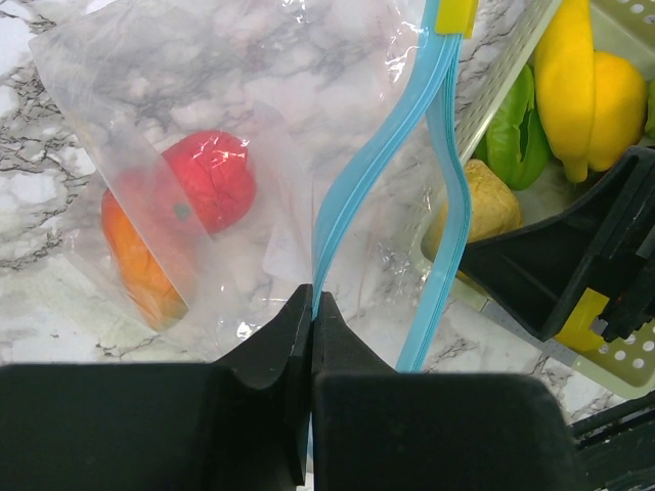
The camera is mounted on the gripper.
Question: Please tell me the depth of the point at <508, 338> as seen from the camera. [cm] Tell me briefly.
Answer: Maybe 35.9 cm.

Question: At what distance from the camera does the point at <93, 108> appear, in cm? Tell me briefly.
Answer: Roughly 30.3 cm.

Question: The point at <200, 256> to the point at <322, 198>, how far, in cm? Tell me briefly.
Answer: Best guess: 10.7 cm.

